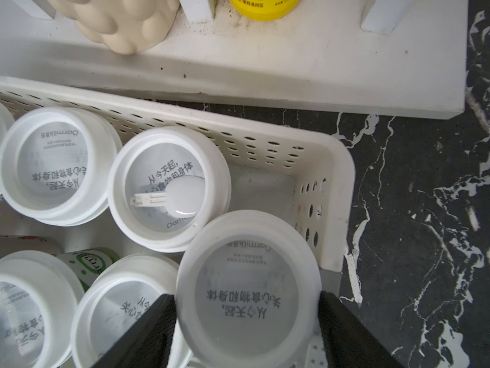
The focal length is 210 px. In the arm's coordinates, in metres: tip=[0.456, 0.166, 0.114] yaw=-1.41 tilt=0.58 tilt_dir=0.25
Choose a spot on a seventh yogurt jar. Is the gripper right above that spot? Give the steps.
Seventh yogurt jar: pixel (247, 293)
Where the gripper would land: (249, 304)
Error right in the image ~ 0.001 m
Error up in the image ~ 0.010 m
Image right, in the arm's axes = (cos(yaw), sin(yaw)) = (cos(-1.41), sin(-1.41)) = (0.160, -0.987)
Image up, in the arm's axes = (-sin(yaw), cos(yaw)) = (0.987, 0.160)
Move = error right * image right + error up * image up = 0.001 * (0.160, -0.987) + 0.010 * (0.987, 0.160) = (0.010, 0.001) m
Goal = tip + move = (0.456, 0.166) + (0.010, 0.001) = (0.466, 0.167) m
Length of the move = sqrt(0.010**2 + 0.001**2) = 0.010 m
Lined up (within 0.02 m)? 0.010 < 0.02, so yes
